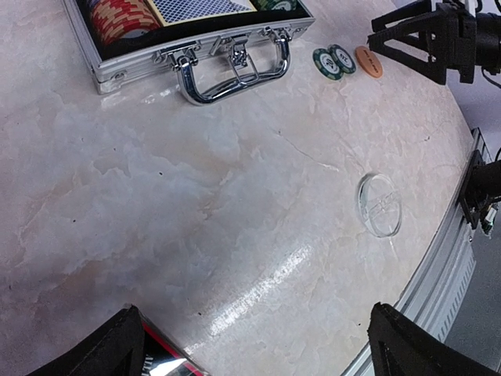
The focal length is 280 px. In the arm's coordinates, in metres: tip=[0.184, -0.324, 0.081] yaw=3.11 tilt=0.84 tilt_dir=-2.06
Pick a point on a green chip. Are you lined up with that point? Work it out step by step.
Green chip: pixel (326, 64)
Going straight down, the gripper lands at: (200, 301)
Gap right in the image: about 0.123 m
Gap up in the image: about 0.218 m
Image right, in the arm's axes = (cos(yaw), sin(yaw)) = (cos(3.11), sin(3.11)) = (-1.000, 0.032)
Image up, in the arm's axes = (-sin(yaw), cos(yaw)) = (-0.032, -1.000)
Move = gap right * image right + gap up * image up = 0.123 * (-1.000, 0.032) + 0.218 * (-0.032, -1.000) = (-0.130, -0.214) m
Target = tip + move = (0.184, -0.324) + (-0.130, -0.214) = (0.054, -0.538) m
Distance to move = sqrt((-0.130)^2 + (-0.214)^2) = 0.250 m
Lined up (within 0.02 m)? 0.250 >= 0.02, so no
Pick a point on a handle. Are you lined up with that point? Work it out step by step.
Handle: pixel (243, 82)
Going straight down, the gripper lands at: (200, 301)
Gap right in the image: about 0.023 m
Gap up in the image: about 0.153 m
Image right, in the arm's axes = (cos(yaw), sin(yaw)) = (cos(3.11), sin(3.11)) = (-1.000, 0.032)
Image up, in the arm's axes = (-sin(yaw), cos(yaw)) = (-0.032, -1.000)
Move = gap right * image right + gap up * image up = 0.023 * (-1.000, 0.032) + 0.153 * (-0.032, -1.000) = (-0.028, -0.152) m
Target = tip + move = (0.184, -0.324) + (-0.028, -0.152) = (0.156, -0.476) m
Distance to move = sqrt((-0.028)^2 + (-0.152)^2) = 0.155 m
Lined up (within 0.02 m)? 0.155 >= 0.02, so no
